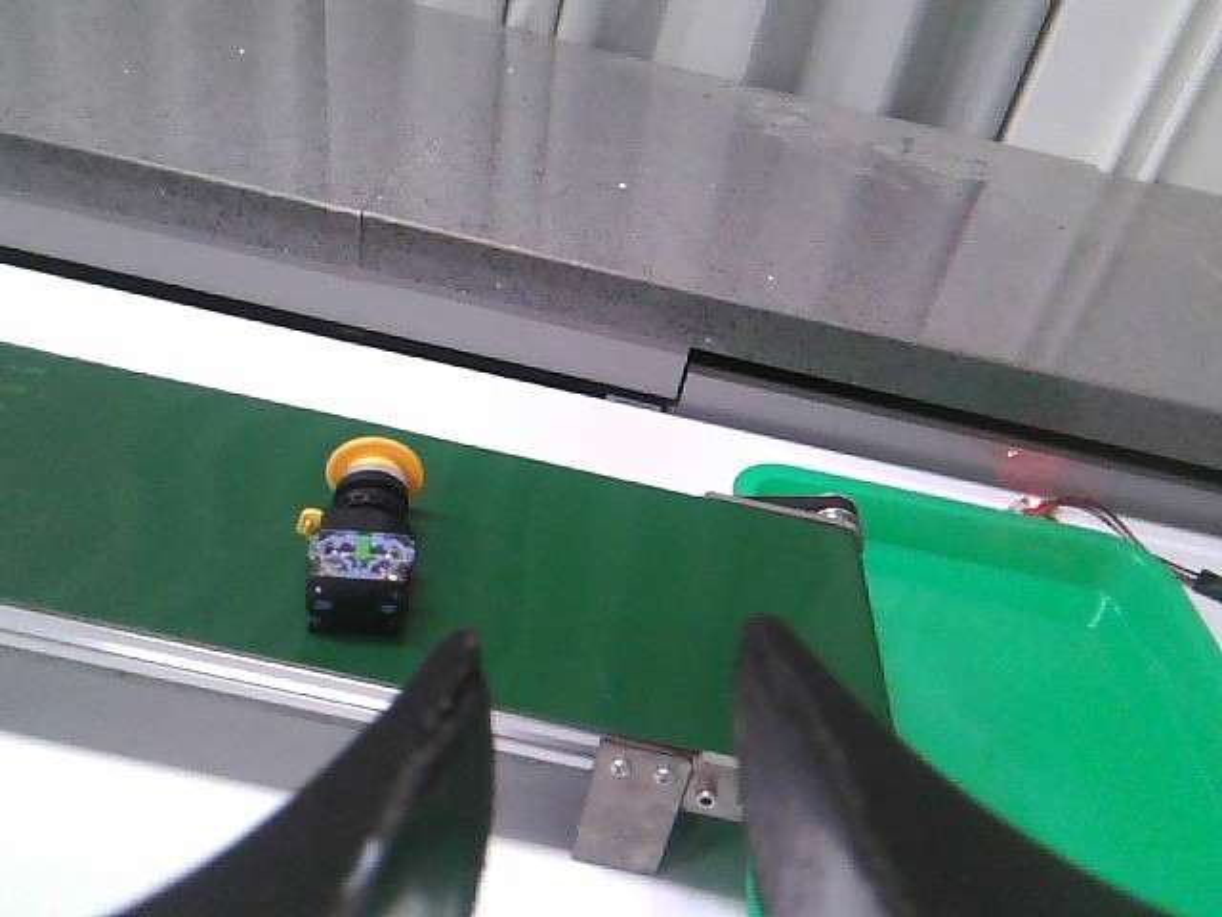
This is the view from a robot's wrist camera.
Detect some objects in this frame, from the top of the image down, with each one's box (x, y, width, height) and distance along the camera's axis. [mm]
- green board: [0, 346, 888, 405]; 378 mm
- green plastic tray: [735, 466, 487, 451]; 502 mm

